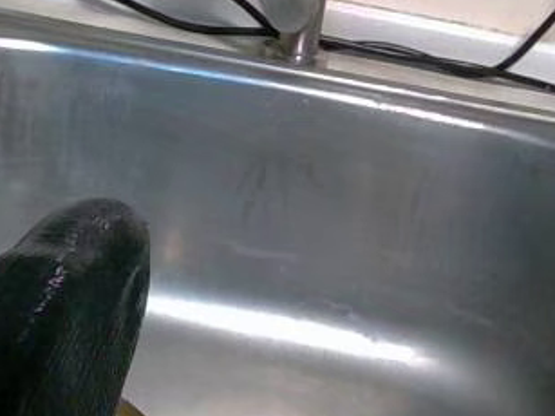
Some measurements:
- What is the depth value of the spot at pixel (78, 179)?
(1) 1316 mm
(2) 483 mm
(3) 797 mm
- 2
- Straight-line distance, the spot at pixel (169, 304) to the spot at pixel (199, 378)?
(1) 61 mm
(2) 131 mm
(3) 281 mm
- 1
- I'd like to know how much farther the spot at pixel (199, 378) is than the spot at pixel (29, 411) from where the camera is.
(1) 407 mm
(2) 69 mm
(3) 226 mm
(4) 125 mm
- 1
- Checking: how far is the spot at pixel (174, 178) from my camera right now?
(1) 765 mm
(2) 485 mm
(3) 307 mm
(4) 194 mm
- 2
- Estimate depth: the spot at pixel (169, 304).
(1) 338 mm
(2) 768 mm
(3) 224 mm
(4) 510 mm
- 4
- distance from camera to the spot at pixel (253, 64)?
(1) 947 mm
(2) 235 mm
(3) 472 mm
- 3
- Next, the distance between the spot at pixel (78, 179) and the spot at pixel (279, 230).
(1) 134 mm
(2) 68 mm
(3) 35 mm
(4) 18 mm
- 1
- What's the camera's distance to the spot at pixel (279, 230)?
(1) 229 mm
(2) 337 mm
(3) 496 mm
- 3
